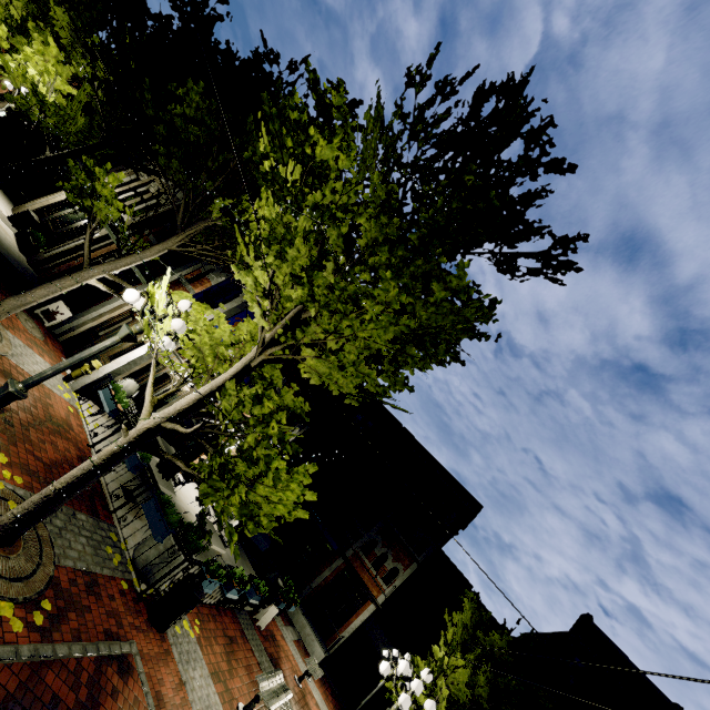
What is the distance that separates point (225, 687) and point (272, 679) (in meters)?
1.46

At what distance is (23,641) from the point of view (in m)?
4.17

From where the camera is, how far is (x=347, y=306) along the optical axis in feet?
15.1

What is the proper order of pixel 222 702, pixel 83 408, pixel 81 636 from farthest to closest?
pixel 83 408 > pixel 222 702 > pixel 81 636

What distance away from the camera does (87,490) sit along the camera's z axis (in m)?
7.52

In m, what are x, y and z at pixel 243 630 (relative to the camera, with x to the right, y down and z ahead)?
(-3.45, 8.52, 10.98)

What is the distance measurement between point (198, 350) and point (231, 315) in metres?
6.20

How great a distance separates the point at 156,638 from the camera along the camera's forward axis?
662 centimetres

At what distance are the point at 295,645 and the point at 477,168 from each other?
63.8ft

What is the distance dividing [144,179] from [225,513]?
19.1 m

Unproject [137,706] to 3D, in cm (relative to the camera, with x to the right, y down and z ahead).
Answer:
(-318, 512, 518)

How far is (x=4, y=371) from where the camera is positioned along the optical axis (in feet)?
24.3

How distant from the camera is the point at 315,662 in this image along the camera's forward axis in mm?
14391

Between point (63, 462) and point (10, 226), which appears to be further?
point (10, 226)

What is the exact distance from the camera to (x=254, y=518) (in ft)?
12.6

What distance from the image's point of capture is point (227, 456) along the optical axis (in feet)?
15.0

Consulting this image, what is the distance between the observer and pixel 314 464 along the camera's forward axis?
18.0 ft

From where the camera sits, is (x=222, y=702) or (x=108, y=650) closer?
(x=108, y=650)

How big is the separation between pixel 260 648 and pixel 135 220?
16615 mm

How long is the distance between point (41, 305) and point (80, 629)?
1111 cm

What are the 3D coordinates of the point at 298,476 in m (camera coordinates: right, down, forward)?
(-0.85, 1.84, 5.37)

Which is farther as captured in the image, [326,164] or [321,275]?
[326,164]

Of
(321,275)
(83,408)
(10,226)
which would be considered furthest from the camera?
(10,226)
